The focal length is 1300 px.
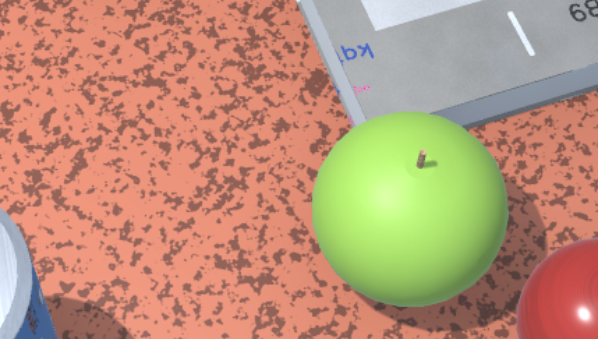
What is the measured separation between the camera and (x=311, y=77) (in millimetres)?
567

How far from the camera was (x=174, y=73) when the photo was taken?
56.5cm

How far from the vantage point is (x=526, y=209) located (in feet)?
1.773

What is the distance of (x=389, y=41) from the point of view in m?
0.547

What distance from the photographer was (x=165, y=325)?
1.673ft

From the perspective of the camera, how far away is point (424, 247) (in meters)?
0.466
